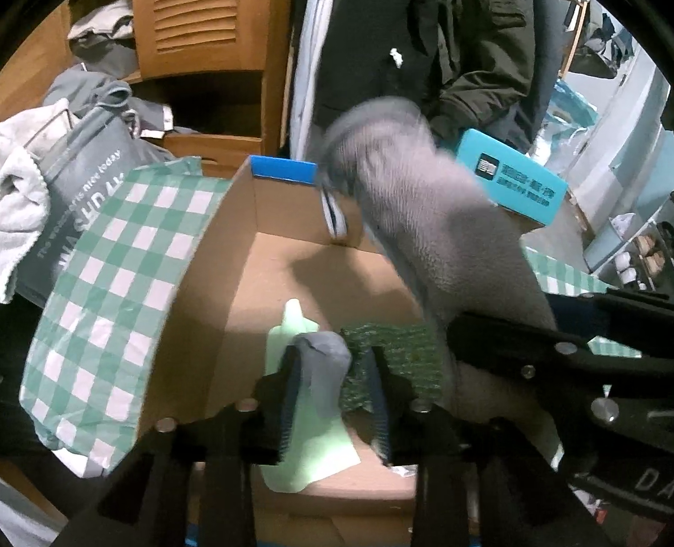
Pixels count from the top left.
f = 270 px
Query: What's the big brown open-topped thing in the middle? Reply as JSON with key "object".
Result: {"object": "cardboard box"}
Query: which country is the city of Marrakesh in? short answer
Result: Morocco
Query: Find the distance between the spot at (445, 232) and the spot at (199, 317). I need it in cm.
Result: 18.2 centimetres.
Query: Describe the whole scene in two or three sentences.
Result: A black gripper is reaching over an open container with a pale green item, a small grey item and a dark green textured item inside, while a blurry grey fabric item is above it on the right. Around it are checked material, a pile of fabric and a bag on the left, and a bright blue-green carton on the right. Wooden furniture, hanging clothes and a rack with shoes are in the background.
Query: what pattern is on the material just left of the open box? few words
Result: green and white checks
